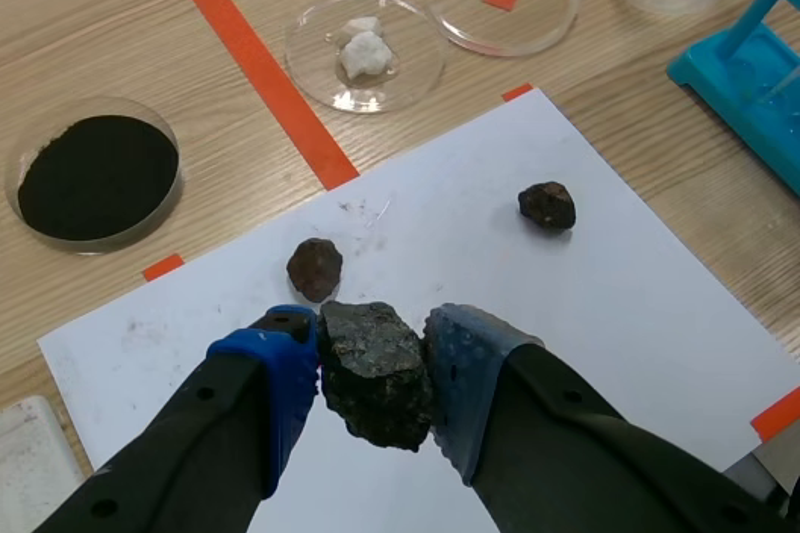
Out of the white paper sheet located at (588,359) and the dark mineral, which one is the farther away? white paper sheet
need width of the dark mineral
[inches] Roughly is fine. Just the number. 1
